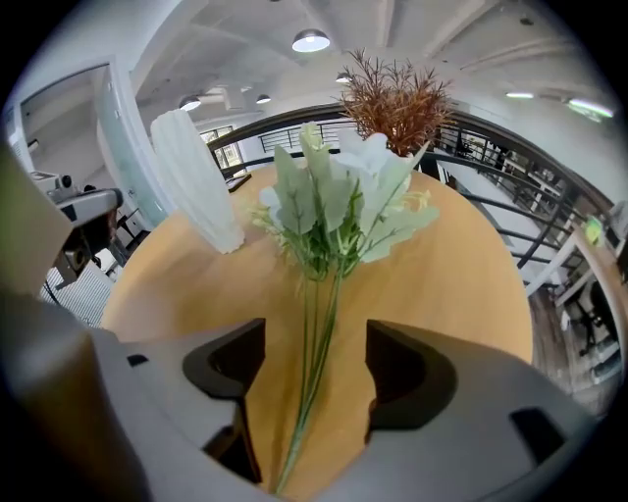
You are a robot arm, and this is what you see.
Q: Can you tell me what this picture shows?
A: A wide-angle view from a gripper shows a bunch of artificial-looking white flowers with green leaves, a white vase and a reddish-brown plant at a wooden table in a bright indoor space with railings.
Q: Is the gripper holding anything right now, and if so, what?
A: Nothing; its jaws look open around the stems.
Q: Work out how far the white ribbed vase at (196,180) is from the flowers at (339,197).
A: 0.163 m
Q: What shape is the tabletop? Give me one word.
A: Round
